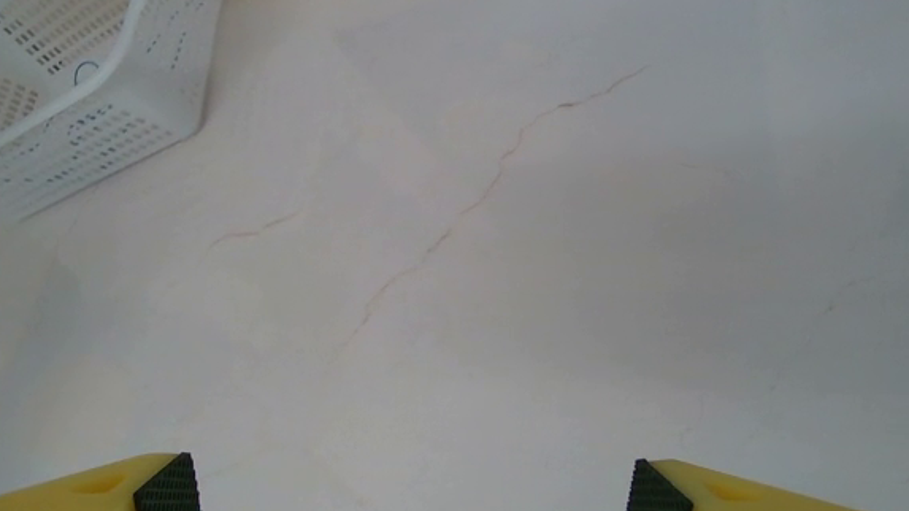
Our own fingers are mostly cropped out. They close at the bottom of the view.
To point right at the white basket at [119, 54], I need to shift 198 millimetres to the left and 11 millimetres up.
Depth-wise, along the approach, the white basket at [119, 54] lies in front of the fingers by 368 millimetres.
